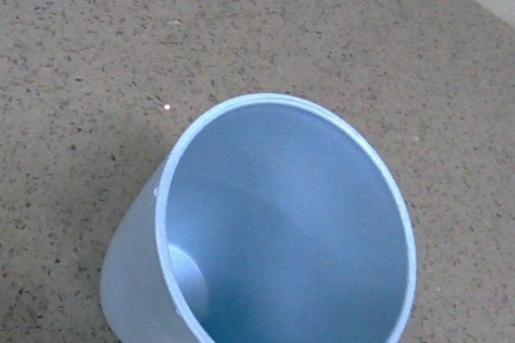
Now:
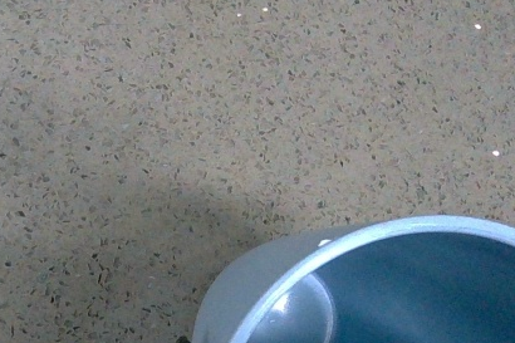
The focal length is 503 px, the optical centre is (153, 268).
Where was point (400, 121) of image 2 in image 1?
[496, 242]
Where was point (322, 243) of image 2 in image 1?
moved
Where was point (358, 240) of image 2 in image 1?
moved
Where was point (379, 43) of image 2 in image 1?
[488, 183]
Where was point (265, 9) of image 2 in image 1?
[417, 138]
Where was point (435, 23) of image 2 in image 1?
out of view
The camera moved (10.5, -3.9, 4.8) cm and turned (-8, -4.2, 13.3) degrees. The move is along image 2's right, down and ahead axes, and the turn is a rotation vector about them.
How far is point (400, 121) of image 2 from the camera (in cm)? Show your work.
Same point in image 1: (496, 242)
Lens distortion: small
With the camera's turn undone = (496, 242) rotated by (8, 4.2, -13.3) degrees = (539, 77)
Disparity in x = 539 − 400 = 139 px
Pixels from centre = 539 − 153 = 386 px
Depth = (focal length × move right − pixels from centre × move ahead) / disparity = (503 × 10.5 − 386 × 4.8) / 139 = (5281.5 − 1852.8) / 139 = 3428.7 / 139 = 24.7 cm
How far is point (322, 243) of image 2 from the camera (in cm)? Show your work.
Same point in image 1: it moved, so can't triangulate
Estimated depth ≈ 8.3 cm
